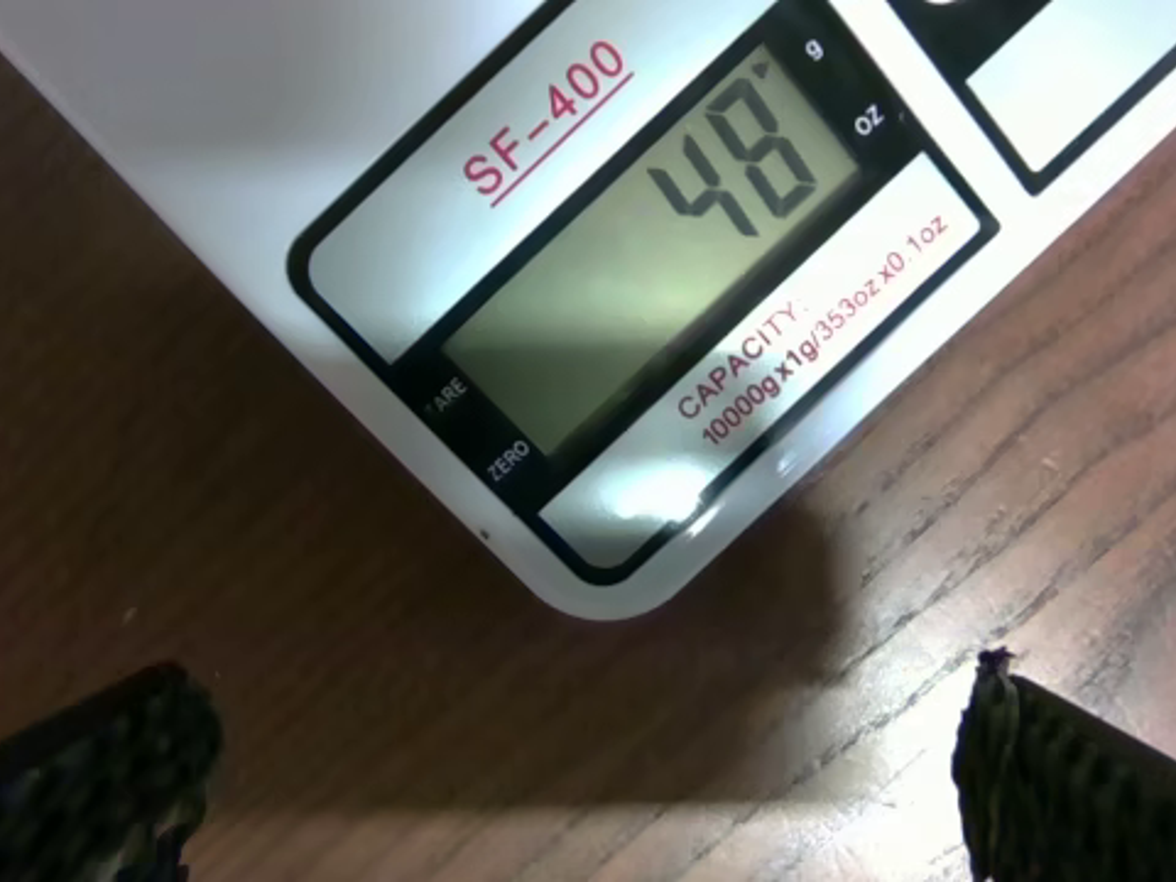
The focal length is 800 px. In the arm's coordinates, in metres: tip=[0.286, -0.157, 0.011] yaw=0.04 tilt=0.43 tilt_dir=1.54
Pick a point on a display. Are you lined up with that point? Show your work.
Display: at (584, 322)
Going straight down, the gripper lands at: (582, 666)
Offset right in the picture ≈ 0.000 m
Offset up in the picture ≈ 0.048 m
Picture right, in the arm's axes = (cos(yaw), sin(yaw)) = (cos(0.04), sin(0.04)) = (0.999, 0.040)
Picture up, in the arm's axes = (-sin(yaw), cos(yaw)) = (-0.040, 0.999)
Move = offset right * picture right + offset up * picture up = 0.000 * (0.999, 0.040) + 0.048 * (-0.040, 0.999) = (-0.002, 0.048) m
Goal = tip + move = (0.286, -0.157) + (-0.002, 0.048) = (0.284, -0.109) m
Length of the move = sqrt((-0.002)^2 + 0.048^2) = 0.048 m
Lined up (within 0.02 m)? 0.048 >= 0.02, so no
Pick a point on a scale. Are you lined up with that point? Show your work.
Scale: at (613, 229)
Going straight down, the gripper lands at: (582, 666)
Offset right in the picture ≈ 0.002 m
Offset up in the picture ≈ 0.059 m
Picture right, in the arm's axes = (cos(yaw), sin(yaw)) = (cos(0.04), sin(0.04)) = (0.999, 0.040)
Picture up, in the arm's axes = (-sin(yaw), cos(yaw)) = (-0.040, 0.999)
Move = offset right * picture right + offset up * picture up = 0.002 * (0.999, 0.040) + 0.059 * (-0.040, 0.999) = (0.000, 0.059) m
Goal = tip + move = (0.286, -0.157) + (0.000, 0.059) = (0.286, -0.098) m
Length of the move = sqrt(0.000^2 + 0.059^2) = 0.059 m
Lined up (within 0.02 m)? 0.059 >= 0.02, so no
